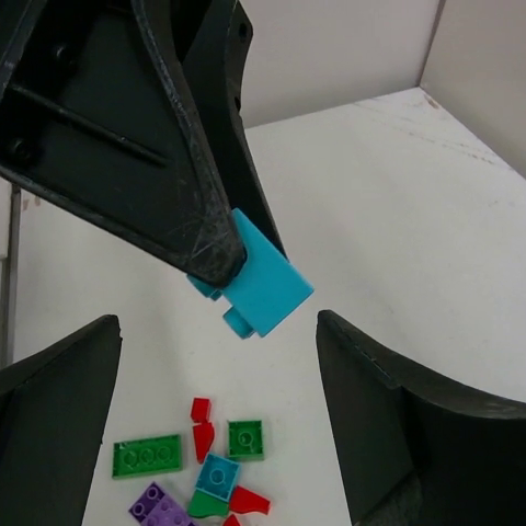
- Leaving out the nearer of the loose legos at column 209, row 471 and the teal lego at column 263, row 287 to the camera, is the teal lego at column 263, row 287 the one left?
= no
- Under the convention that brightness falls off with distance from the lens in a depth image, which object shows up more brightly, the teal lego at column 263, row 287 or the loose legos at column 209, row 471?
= the teal lego
